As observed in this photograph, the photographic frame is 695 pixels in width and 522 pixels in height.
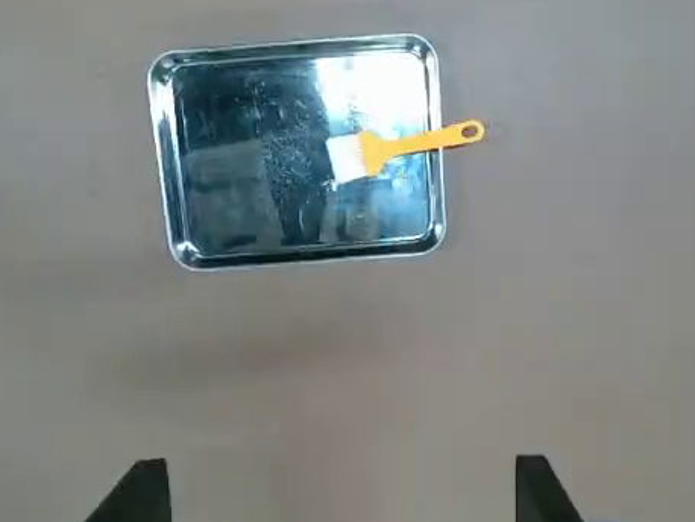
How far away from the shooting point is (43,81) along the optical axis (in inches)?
22.16

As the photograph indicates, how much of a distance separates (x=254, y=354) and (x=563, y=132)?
0.378m

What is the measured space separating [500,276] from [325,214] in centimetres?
18.5

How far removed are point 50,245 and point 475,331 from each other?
0.431m

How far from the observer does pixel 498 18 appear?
0.538 m

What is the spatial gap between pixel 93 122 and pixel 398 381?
15.43 inches

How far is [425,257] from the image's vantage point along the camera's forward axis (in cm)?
58.2

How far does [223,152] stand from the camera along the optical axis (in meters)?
0.568

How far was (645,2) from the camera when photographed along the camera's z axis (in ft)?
1.732

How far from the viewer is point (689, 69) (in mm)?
537

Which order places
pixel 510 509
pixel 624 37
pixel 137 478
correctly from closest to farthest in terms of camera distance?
pixel 137 478 → pixel 624 37 → pixel 510 509

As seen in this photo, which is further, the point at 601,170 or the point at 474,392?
the point at 474,392

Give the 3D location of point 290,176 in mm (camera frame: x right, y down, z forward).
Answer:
(-54, -81, 571)

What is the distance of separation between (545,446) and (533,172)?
0.290 meters

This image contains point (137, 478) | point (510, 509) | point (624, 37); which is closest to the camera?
point (137, 478)

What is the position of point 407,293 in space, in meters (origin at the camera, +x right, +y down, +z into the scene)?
(0.061, 0.033, 0.589)

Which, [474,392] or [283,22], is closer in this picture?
[283,22]

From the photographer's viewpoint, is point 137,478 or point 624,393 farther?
point 624,393

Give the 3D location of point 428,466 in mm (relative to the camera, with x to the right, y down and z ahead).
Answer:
(87, 219, 622)

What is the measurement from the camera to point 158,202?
0.581 metres

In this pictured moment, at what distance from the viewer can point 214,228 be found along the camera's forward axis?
1.910ft

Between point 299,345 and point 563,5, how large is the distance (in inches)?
16.34

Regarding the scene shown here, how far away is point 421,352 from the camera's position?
0.600 meters
